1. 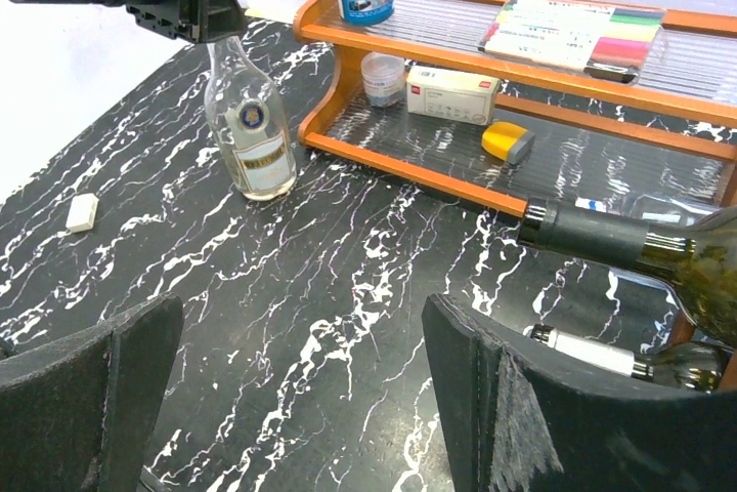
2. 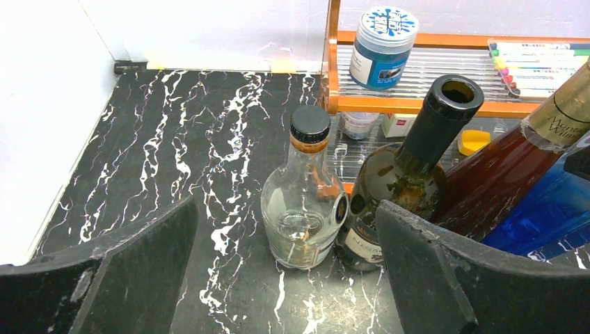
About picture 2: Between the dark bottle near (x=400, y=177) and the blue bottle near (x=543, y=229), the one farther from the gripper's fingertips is the blue bottle.
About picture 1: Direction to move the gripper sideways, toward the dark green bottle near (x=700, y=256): right.
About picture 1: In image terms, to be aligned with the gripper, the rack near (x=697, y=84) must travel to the left.
